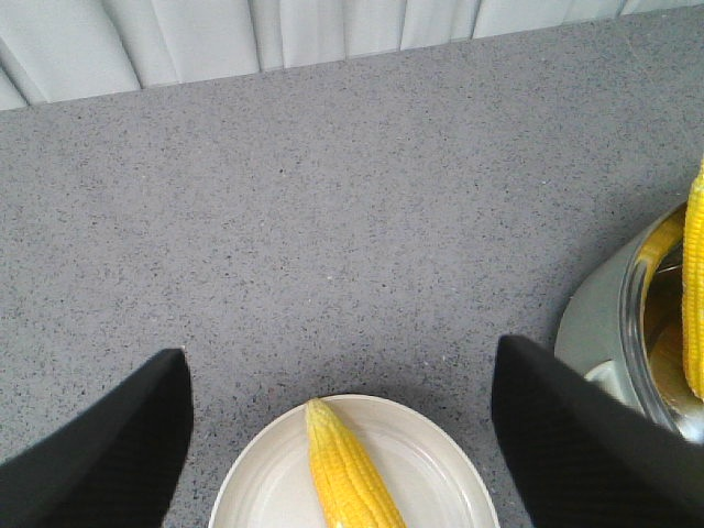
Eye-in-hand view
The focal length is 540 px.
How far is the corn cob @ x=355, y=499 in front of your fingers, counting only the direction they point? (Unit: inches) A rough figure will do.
6
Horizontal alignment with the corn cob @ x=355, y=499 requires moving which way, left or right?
right
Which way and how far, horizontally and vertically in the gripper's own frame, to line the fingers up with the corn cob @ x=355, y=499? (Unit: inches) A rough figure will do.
1 to the right; 8 down
